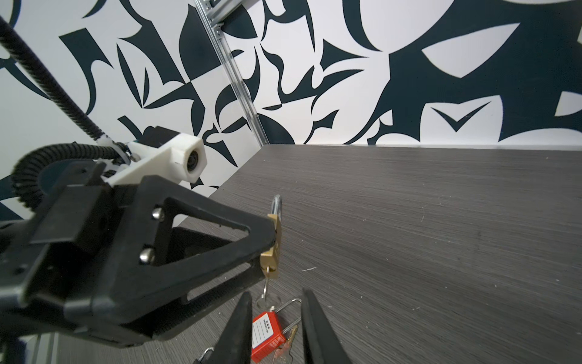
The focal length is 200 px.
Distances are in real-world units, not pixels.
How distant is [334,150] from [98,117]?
1.971 feet

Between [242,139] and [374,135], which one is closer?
[374,135]

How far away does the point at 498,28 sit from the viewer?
12.22 inches

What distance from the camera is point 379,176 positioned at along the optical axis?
417 millimetres

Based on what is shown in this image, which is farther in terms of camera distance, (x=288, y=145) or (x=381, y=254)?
(x=288, y=145)

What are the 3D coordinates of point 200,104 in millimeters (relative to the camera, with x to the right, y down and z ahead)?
(-252, -244, 666)

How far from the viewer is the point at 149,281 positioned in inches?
3.37

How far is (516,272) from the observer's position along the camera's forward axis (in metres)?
0.22

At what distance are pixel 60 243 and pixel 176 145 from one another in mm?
103

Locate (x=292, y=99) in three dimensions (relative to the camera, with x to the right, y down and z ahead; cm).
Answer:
(4.3, -24.8, 63.8)

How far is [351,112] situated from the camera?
1.763 ft

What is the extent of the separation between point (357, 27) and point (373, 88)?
0.399 ft

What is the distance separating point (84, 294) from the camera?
0.256ft

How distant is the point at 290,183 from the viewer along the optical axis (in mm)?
521

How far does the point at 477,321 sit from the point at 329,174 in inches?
12.96

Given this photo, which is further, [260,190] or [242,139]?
[242,139]

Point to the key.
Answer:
(266,291)

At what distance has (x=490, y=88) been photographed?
0.35 metres
